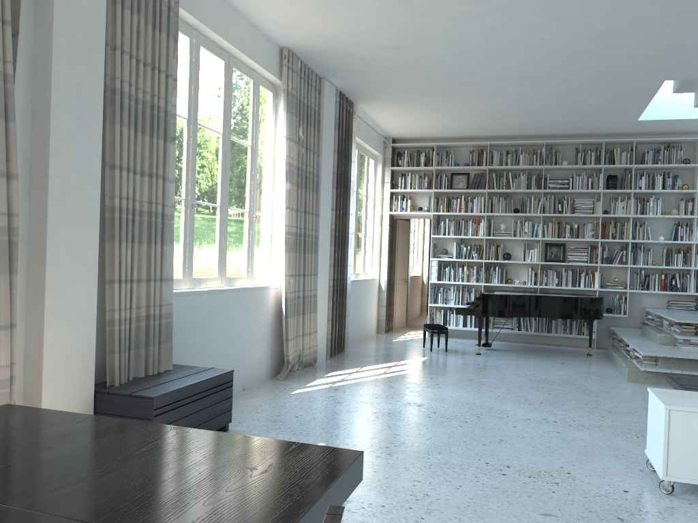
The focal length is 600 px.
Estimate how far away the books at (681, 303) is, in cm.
884.8
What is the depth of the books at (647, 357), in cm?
665.4
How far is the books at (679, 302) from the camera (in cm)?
884.8
